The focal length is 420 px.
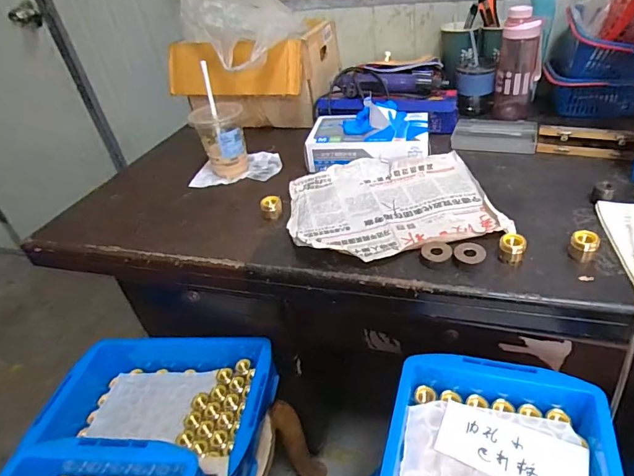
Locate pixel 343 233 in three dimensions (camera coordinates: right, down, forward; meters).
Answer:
(0.042, -0.007, 0.620)

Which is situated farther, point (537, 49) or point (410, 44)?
point (410, 44)

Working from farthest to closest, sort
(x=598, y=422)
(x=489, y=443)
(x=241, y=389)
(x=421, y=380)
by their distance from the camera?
(x=241, y=389) > (x=421, y=380) > (x=489, y=443) > (x=598, y=422)

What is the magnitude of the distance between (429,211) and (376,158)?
0.505 feet

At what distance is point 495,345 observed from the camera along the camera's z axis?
64.8 centimetres

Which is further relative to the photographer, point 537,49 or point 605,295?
point 537,49

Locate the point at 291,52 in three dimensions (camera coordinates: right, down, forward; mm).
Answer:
(-48, -377, 840)

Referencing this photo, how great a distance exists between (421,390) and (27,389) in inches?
25.77

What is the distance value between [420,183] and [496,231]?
17.6 centimetres

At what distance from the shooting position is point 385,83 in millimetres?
841

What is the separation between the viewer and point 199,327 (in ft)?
2.951

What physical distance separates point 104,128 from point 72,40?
31.5 centimetres

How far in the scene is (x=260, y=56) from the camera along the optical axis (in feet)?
2.570

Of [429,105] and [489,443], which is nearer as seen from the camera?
[489,443]

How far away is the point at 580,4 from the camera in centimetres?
73.4

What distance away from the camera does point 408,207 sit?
64.6 cm

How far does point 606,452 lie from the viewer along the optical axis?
42.5cm

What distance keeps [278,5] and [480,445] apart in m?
0.902

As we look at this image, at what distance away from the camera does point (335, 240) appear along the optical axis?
606 mm

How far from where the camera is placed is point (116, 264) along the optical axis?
2.390 ft

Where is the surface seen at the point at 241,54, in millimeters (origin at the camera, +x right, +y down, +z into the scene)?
(-141, -357, 811)

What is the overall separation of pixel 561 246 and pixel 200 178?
24.71 inches

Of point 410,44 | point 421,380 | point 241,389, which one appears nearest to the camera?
point 421,380
